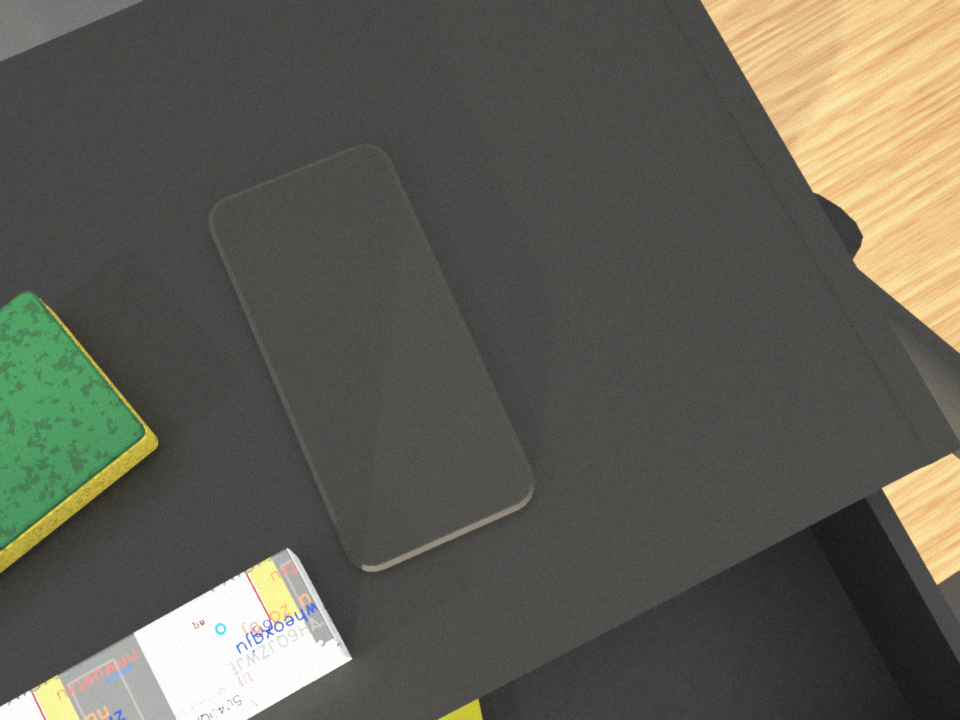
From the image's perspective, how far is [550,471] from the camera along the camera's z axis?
1.670ft

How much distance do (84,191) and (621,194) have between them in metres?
0.21

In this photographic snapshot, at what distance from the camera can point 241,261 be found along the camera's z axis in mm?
515

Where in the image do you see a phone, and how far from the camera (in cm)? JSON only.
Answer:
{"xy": [371, 357], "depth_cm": 50.8}

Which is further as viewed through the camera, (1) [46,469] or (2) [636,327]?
(2) [636,327]

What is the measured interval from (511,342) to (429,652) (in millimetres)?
122

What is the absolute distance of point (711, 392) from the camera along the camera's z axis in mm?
519

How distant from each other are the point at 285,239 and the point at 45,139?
10.7cm

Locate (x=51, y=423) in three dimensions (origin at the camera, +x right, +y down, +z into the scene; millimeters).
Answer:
(-153, 23, 476)

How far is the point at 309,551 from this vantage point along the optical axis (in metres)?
0.50

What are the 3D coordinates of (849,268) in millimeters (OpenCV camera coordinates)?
(147, -36, 532)

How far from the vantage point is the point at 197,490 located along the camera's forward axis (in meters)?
0.50

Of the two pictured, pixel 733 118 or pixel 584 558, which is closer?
pixel 584 558

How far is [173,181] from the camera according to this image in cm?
53.1

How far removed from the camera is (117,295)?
1.703 feet

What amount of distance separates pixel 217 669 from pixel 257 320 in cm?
13.4

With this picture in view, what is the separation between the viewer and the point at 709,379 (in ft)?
1.71
